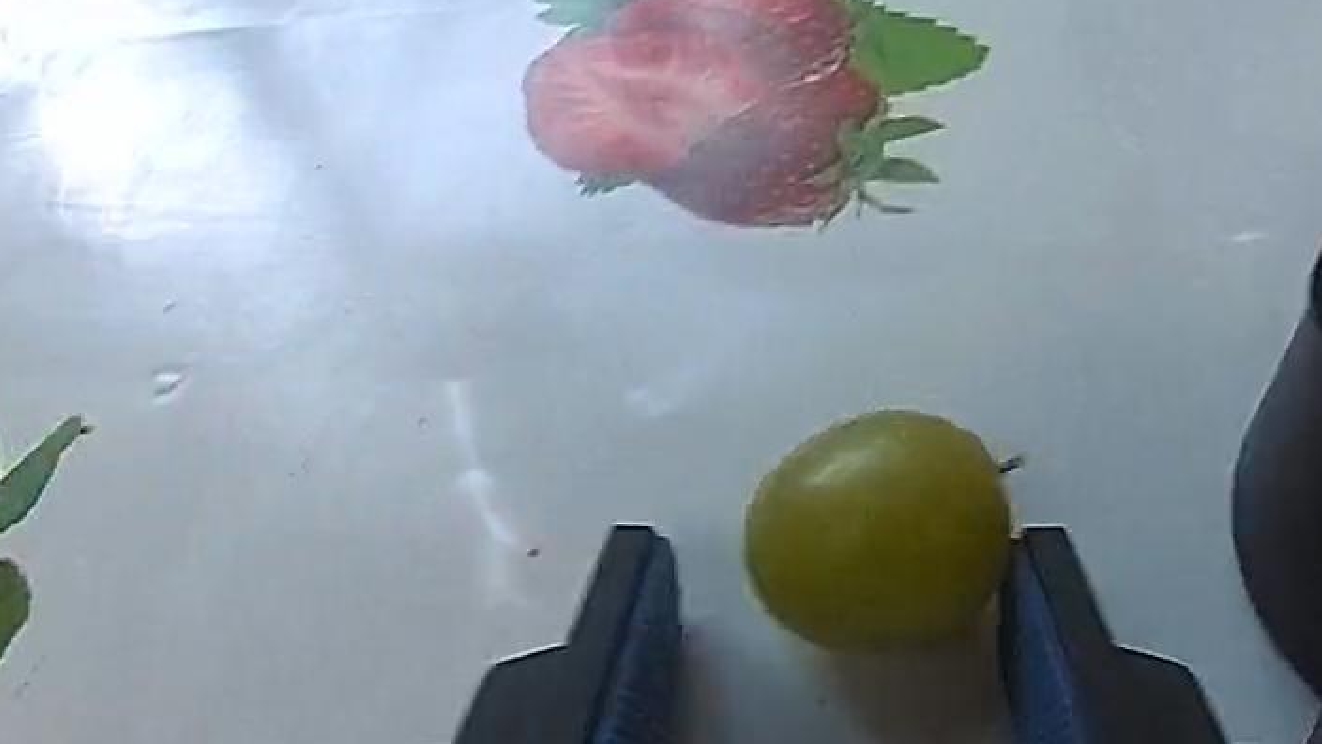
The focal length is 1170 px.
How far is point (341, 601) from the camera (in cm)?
12.8
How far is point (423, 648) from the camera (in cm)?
12.5
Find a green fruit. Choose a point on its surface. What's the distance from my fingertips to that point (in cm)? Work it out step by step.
Where the fingertips would meet: pixel (839, 584), depth ≈ 12.9 cm
Green fruit: pixel (877, 534), depth ≈ 11.4 cm
Forward = object depth − fingertip depth = 11.4 − 12.9 = -1.5 cm
Right of the fingertips ≈ 0.4 cm
Down from the fingertips ≈ -0.9 cm
Distance = √(forward² + right² + down²) = √((-1.5)² + 0.4² + (-0.9)²) = 1.8 cm
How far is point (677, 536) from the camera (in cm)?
13.4
